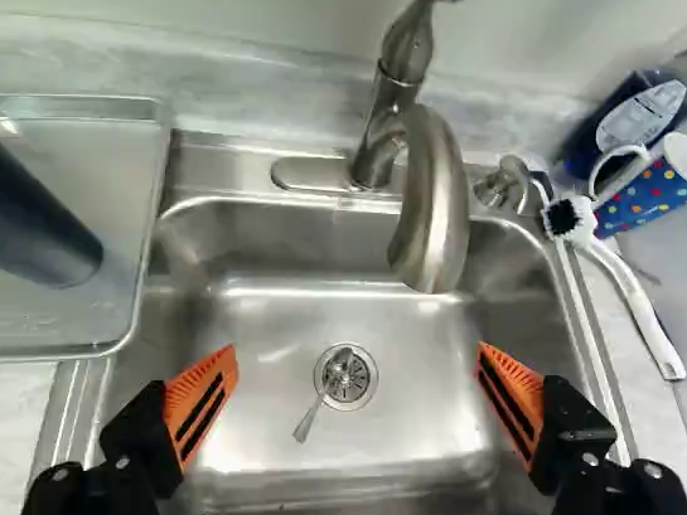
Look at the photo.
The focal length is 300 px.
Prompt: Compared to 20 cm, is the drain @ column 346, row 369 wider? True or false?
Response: False

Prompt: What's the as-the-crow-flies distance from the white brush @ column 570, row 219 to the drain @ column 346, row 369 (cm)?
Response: Straight line: 41.6 cm.

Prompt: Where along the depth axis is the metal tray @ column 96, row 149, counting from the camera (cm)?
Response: Somewhere near 36.8 cm.

